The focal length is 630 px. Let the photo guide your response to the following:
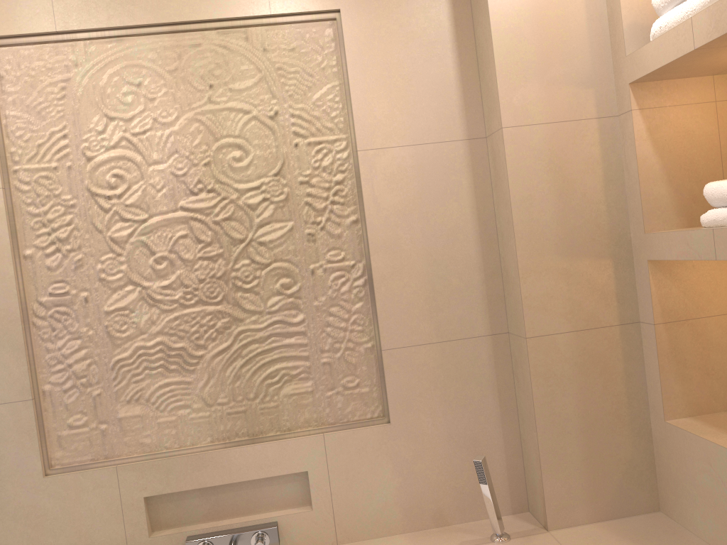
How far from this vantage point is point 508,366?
2064mm

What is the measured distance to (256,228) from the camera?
1.99m

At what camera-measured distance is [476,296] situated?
2046 millimetres

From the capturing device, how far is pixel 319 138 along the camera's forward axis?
201cm

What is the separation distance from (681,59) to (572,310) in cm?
75

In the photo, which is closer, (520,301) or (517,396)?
(520,301)

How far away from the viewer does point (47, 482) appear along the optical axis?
1.91m

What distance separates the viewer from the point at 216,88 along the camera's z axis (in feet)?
6.45

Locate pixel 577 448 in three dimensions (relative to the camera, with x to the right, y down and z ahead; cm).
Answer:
(66, 54, 194)

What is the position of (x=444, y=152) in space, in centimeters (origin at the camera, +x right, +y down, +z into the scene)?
(26, -38, 202)

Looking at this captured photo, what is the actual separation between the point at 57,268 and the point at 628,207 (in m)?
1.76

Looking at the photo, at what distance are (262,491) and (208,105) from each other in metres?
1.24

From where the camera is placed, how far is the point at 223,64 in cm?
196

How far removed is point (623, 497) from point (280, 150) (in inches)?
60.0

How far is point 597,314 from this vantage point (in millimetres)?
1937

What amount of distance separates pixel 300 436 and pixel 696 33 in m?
1.57

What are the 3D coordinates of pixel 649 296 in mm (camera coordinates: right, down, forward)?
(856, 73, 1886)

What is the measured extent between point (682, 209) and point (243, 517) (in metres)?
1.66

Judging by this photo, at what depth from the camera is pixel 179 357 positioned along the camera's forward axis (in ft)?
6.47

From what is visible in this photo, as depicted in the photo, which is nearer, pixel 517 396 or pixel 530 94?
pixel 530 94
